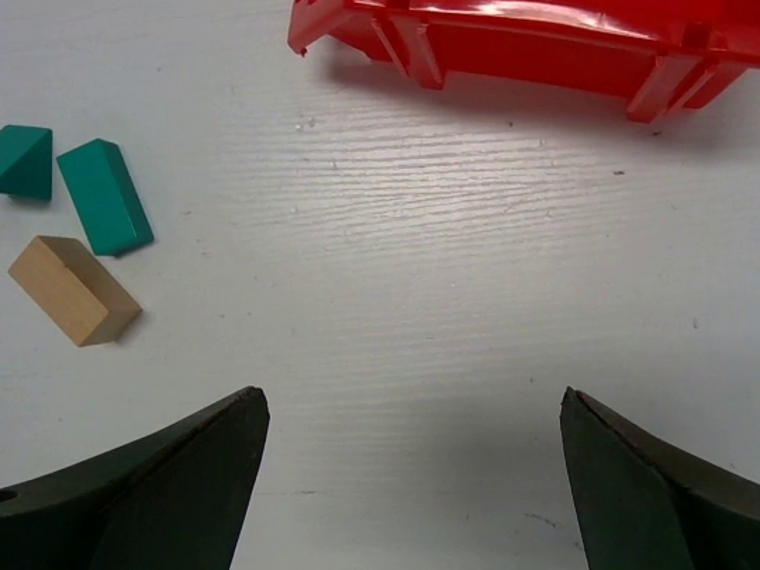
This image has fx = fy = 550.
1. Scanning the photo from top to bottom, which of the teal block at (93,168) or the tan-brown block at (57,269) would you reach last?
the tan-brown block
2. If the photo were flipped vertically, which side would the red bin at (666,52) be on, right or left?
right
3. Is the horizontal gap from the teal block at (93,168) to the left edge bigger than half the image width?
no
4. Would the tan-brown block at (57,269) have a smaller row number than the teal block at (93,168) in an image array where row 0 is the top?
no
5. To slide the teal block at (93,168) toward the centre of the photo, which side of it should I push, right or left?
left
